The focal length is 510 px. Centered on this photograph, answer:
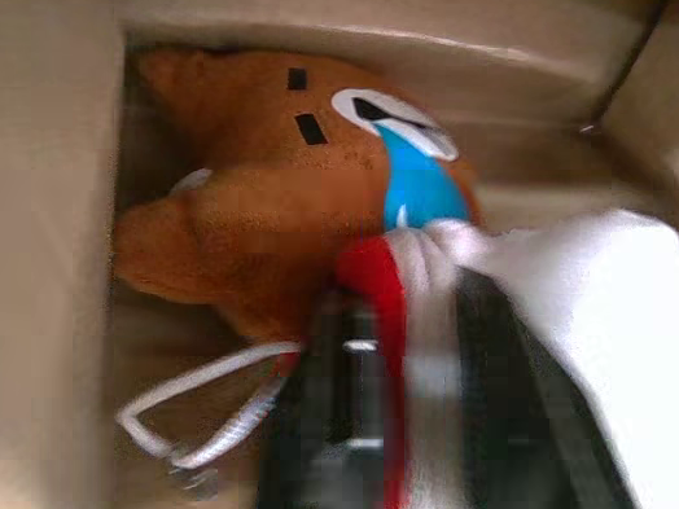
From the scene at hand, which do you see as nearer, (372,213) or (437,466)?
(437,466)

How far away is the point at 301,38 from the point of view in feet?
0.628

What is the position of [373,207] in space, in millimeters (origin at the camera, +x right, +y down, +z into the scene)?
(10, -14, 151)

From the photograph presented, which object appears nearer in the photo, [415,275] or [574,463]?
[574,463]

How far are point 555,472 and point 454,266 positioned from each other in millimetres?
50

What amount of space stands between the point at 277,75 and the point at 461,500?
0.530 ft

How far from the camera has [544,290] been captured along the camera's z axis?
97mm

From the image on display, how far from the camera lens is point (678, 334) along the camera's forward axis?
103mm

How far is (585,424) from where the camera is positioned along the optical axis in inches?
2.62

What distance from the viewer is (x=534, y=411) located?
0.068 m

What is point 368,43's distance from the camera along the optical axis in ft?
0.651

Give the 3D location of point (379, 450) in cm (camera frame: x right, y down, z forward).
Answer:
(0.5, 2.6, 6.8)

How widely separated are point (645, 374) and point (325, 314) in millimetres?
63

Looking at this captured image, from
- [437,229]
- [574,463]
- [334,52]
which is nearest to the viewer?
[574,463]

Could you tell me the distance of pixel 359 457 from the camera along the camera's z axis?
68 millimetres

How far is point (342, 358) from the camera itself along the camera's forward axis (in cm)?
7.9

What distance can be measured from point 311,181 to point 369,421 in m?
0.091
